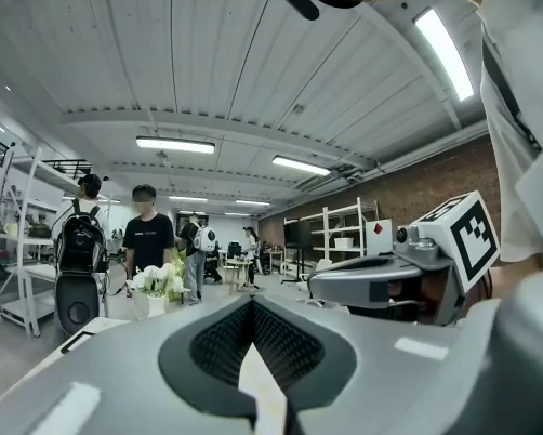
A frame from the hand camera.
If you measured from the camera, would point column 302, row 105 or point column 148, row 250 be closer?
Closer: point column 148, row 250

What's the distance between point column 294, row 235 and point column 280, row 343?
Close to 4.54 m.

depth from camera for point column 246, row 193
The depth is 5.01 m.

depth of point column 168, row 91
Point column 168, row 91 sits about 1.42 m away.

So how far away from us is point column 268, row 70 in this picture?
Roughly 1.40 m.

Could you check which is nearer to the camera, point column 294, row 235 or point column 280, row 343?
Closer: point column 280, row 343

